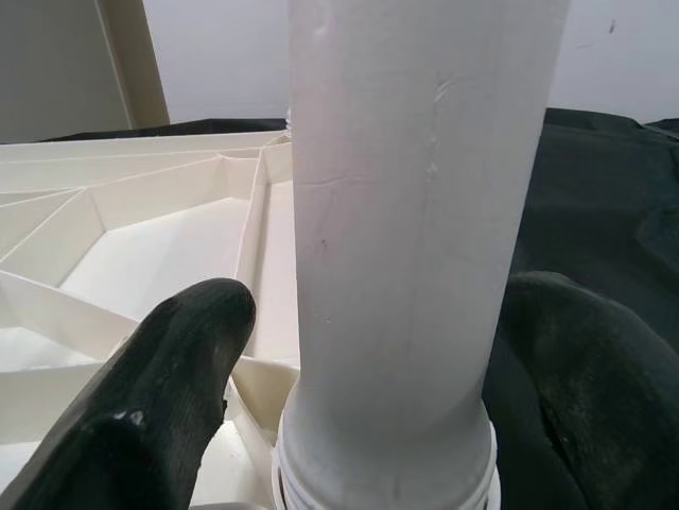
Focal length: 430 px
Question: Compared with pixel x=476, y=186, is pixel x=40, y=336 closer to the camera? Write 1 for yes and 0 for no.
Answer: 0

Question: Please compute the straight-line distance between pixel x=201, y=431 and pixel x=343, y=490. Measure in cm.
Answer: 2.7 cm

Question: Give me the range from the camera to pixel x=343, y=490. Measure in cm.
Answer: 7.6 cm

